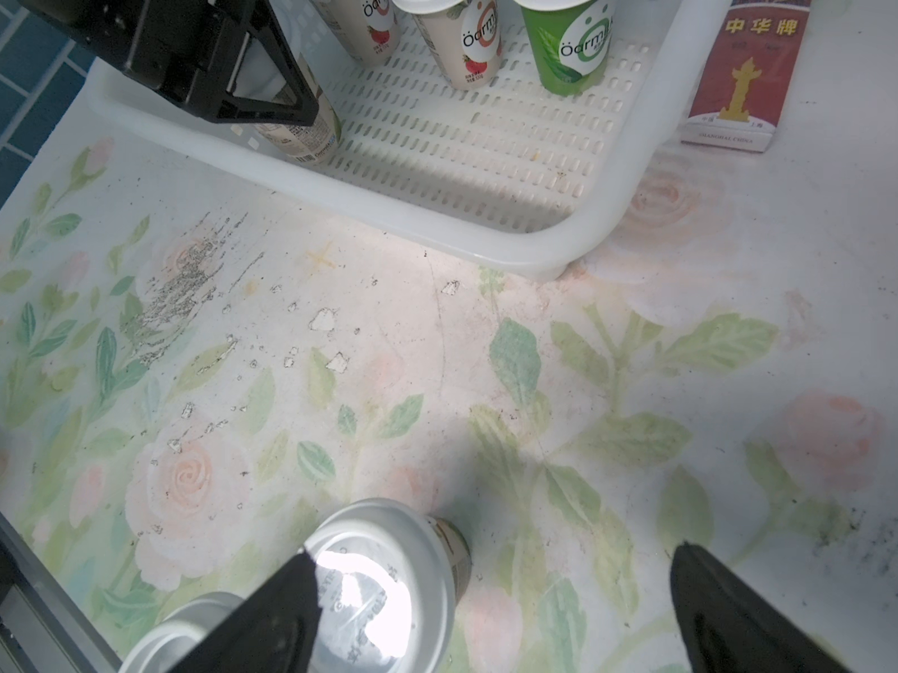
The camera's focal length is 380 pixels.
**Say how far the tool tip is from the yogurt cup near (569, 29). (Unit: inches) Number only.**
10.1

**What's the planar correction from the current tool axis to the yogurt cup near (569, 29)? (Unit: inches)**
1.8 to the right, 5.6 up

